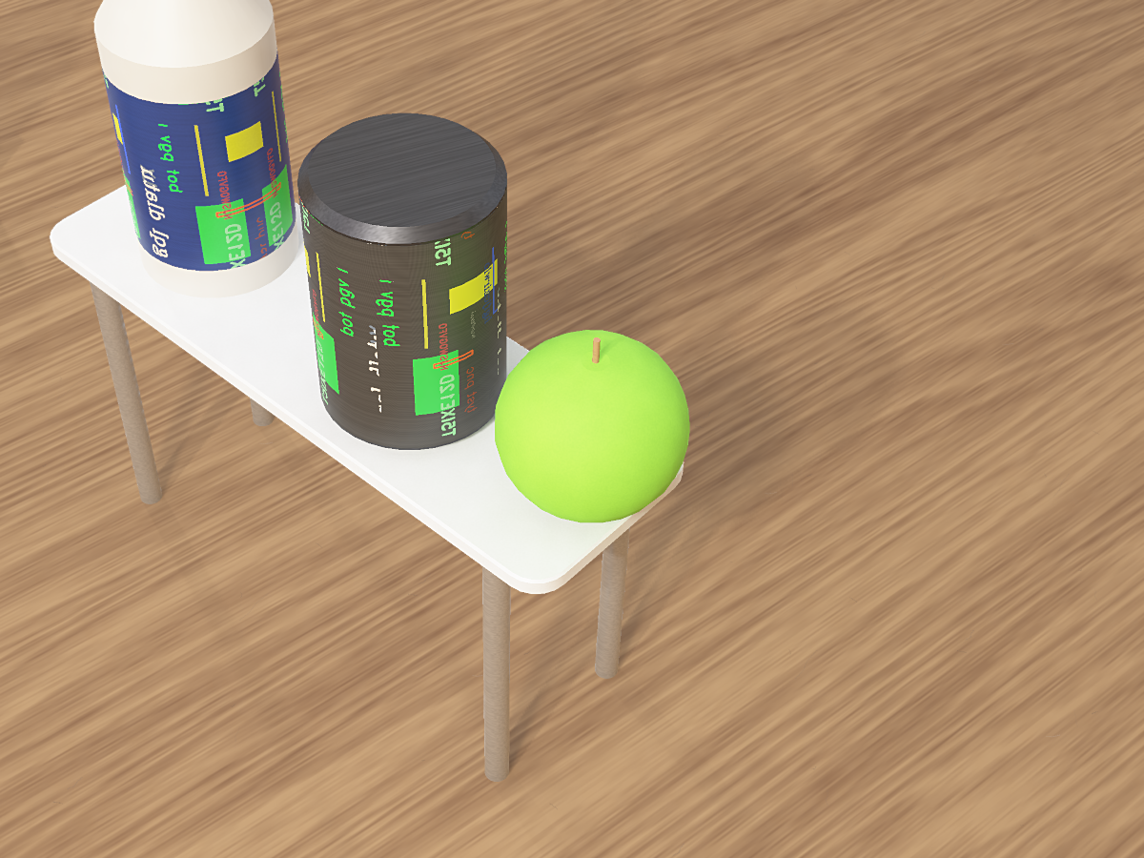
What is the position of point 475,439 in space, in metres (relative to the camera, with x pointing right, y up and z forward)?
(-0.038, -0.004, 0.643)

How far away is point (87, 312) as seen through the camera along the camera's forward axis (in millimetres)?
920

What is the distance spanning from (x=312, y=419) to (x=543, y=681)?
0.18 meters

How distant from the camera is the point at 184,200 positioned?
65.8cm

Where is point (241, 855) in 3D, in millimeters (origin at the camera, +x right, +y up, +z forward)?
(-138, -178, 690)

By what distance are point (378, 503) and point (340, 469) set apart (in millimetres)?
31

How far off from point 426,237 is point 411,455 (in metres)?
0.11

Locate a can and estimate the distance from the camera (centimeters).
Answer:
[407, 277], 57.0 centimeters

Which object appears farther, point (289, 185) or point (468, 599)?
point (468, 599)

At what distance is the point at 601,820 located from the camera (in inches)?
27.84

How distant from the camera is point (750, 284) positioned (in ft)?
3.13

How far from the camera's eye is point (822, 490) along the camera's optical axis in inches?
33.22

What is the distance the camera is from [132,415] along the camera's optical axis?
2.553 feet

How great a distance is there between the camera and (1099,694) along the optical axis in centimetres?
76.1

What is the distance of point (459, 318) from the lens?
1.943 feet

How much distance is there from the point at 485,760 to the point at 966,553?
268 mm

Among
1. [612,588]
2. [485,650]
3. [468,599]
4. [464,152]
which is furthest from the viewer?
[468,599]

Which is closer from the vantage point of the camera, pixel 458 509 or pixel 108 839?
pixel 458 509
